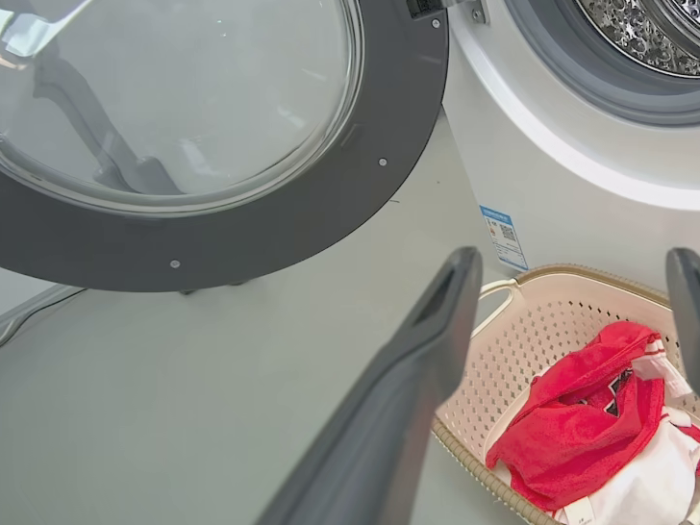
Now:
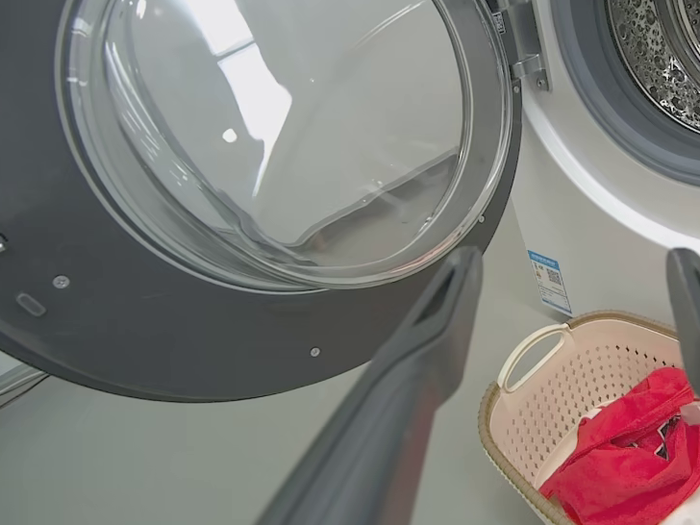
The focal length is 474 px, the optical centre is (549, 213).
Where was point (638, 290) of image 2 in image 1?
[593, 243]
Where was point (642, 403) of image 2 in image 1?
[590, 358]
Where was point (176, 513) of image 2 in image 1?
[113, 490]
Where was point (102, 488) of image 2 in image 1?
[38, 467]
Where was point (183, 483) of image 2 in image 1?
[121, 458]
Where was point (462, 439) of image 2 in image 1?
hidden
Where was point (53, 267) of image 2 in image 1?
out of view
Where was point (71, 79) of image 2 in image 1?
out of view
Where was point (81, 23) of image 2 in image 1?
out of view
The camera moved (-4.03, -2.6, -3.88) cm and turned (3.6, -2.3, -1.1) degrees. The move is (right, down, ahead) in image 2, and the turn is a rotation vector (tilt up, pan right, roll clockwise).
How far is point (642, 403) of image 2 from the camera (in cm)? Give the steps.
In image 1: (590, 358)
Lens distortion: small
Without the rotation = (590, 358) rotated by (-3.6, 2.3, 1.1) degrees = (607, 393)
Shift in x = 607 − 642 = -35 px
Pixels from centre = 607 − 549 = 58 px
Depth = (focal length × move right − pixels from centre × move ahead) / shift = (474 × (-4.03) − 58 × (-3.88)) / (-35) = (-1910.22 − (-225.04)) / (-35) = -1685.18 / (-35) = 48.1 cm
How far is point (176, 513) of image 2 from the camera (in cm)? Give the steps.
In image 1: (113, 490)
Lens distortion: too large to triangulate
Estimated depth ≈ 62.9 cm
